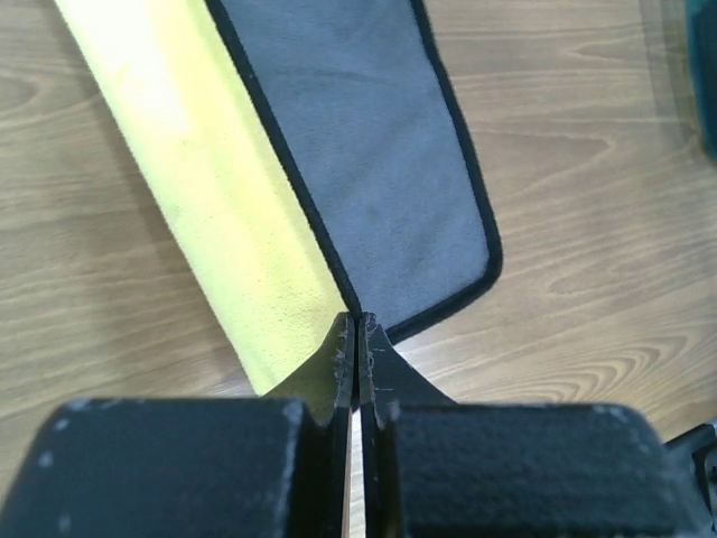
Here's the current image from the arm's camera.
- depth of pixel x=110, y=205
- Roughly 20.8 centimeters
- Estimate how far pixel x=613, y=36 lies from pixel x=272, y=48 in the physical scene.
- Roughly 27.7 centimeters
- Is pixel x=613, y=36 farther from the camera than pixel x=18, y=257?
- Yes
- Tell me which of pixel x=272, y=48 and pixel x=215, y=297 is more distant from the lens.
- Pixel x=272, y=48
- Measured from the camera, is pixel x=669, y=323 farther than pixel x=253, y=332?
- Yes
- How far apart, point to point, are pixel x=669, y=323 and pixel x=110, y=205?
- Roughly 40.9 centimeters
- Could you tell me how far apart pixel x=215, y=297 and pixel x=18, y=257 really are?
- Roughly 9.3 centimeters
